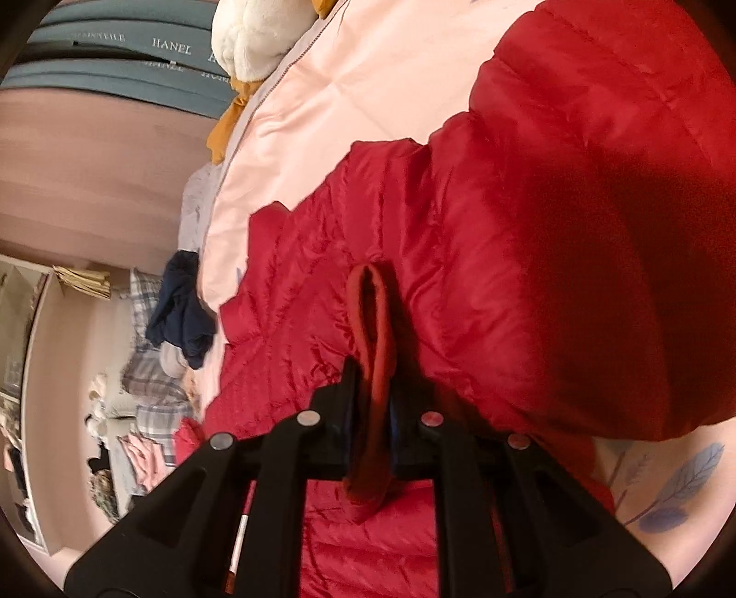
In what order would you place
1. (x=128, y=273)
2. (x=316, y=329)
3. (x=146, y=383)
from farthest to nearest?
(x=128, y=273)
(x=146, y=383)
(x=316, y=329)

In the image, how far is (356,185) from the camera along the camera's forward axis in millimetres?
134

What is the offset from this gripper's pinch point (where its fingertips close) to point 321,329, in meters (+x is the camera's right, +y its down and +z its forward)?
(-0.026, -0.018, 0.021)

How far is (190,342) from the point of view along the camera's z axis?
0.56 meters

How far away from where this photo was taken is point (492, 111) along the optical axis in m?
0.08

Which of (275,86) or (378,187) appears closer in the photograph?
(378,187)

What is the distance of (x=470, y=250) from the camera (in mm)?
86

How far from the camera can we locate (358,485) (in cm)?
8.6

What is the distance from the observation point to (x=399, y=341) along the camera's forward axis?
107 mm

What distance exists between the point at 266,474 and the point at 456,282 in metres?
0.08

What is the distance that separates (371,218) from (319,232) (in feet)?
0.18

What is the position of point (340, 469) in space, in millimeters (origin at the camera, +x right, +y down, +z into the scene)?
(-8, 47, 65)

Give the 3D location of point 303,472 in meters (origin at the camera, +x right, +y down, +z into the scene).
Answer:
(-0.017, 0.046, 0.061)

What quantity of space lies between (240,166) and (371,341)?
378 mm

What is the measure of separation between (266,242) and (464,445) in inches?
8.64

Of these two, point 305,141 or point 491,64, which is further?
point 305,141

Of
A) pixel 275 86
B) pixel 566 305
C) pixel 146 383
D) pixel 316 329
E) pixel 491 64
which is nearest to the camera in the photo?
pixel 566 305

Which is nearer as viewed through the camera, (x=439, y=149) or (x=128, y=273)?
(x=439, y=149)

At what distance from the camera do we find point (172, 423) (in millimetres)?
805

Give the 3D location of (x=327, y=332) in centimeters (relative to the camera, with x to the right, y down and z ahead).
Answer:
(-2.1, 2.0, 14.5)

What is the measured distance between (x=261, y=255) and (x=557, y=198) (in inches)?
9.05

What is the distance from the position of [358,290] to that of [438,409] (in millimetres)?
56

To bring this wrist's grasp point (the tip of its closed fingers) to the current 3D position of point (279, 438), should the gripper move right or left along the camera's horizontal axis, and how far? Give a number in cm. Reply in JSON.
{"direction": "left", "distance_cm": 2.5}

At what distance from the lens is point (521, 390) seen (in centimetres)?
6.7

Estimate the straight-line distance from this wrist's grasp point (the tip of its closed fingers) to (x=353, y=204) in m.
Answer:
0.08

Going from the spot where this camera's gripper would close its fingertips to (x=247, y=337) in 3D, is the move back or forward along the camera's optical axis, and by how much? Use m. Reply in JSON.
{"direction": "forward", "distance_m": 0.152}

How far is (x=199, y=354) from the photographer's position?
0.64m
